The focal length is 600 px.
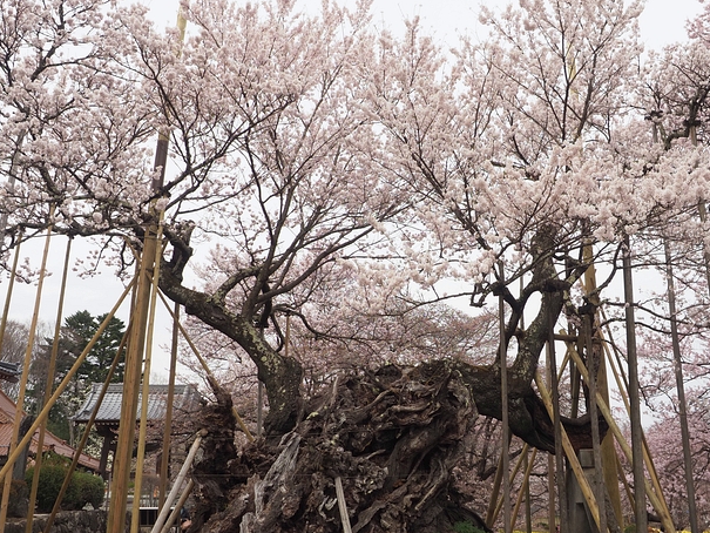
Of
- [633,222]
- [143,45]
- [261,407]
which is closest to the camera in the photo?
[633,222]

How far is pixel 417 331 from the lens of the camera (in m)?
14.7

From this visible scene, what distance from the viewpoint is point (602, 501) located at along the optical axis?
23.5 ft

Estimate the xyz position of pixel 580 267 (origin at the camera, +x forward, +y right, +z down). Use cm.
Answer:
(735, 280, 1)

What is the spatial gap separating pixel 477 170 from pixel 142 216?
4859 millimetres

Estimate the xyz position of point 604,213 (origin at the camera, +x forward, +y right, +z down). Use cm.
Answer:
(666, 282, -60)

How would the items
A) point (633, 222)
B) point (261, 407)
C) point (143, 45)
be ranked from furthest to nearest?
point (261, 407) > point (143, 45) > point (633, 222)

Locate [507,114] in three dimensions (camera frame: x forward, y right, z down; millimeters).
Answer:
(9847, 2537, -2526)

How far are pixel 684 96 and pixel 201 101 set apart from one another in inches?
299

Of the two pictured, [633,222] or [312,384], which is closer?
[633,222]

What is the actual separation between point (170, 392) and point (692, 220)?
738 cm

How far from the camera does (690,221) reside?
7.38 m

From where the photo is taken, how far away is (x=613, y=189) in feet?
22.8

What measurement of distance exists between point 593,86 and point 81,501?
15.8 metres

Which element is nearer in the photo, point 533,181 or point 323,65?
point 533,181

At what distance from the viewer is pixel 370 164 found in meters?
9.90

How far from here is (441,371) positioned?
8.99 m

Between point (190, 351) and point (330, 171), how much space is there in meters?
11.1

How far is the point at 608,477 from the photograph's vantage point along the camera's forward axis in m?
8.92

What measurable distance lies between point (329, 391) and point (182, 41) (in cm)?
574

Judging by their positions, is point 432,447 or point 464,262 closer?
point 464,262

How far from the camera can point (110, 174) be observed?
9.35m

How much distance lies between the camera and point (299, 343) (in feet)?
50.9
